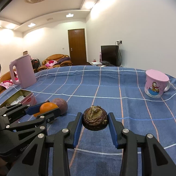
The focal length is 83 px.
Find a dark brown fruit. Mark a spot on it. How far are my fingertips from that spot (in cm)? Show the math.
Where the fingertips would meet: pixel (95, 116), depth ≈ 12.9 cm
Dark brown fruit: pixel (95, 120), depth ≈ 10.3 cm
Ahead = object depth - fingertip depth = 10.3 - 12.9 = -2.6 cm
Right of the fingertips ≈ 0.0 cm
Down from the fingertips ≈ -0.1 cm
Distance = sqrt(ahead^2 + right^2 + down^2) = sqrt((-2.6)^2 + 0.0^2 + (-0.1)^2) = 2.6 cm
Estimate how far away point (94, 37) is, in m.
2.695
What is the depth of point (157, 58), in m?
0.756
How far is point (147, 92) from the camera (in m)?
0.280
